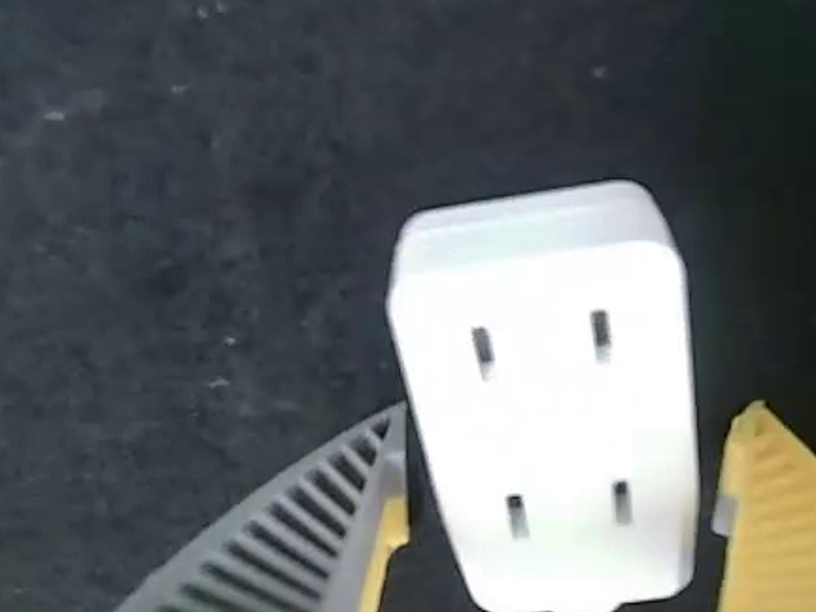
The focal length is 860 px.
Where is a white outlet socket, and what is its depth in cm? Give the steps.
Location: (544, 391)
Edges: (419, 428), (691, 385)
Apparent size = sqrt((691 - 419)^2 + (428 - 385)^2) = 275 px
Physical size: about 2.7 cm
Depth = focal length * physical size / apparent size = 860 * 2.7 / 275 = 8.4 cm
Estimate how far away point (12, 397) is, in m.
0.107
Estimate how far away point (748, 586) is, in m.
0.087
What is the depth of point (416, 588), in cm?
12.5
